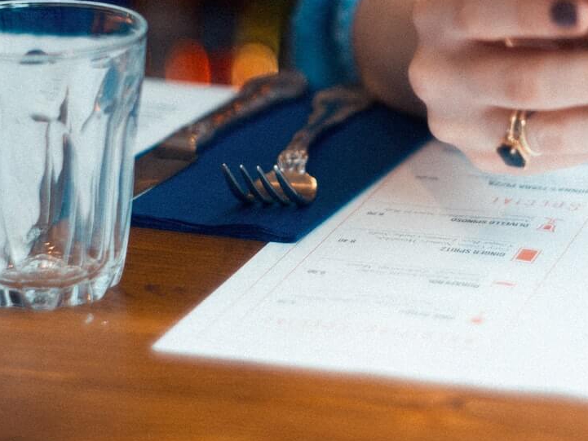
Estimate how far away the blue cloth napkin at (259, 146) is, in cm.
78.1
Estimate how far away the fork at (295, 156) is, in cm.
74.3
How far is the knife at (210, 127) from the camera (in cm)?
83.0
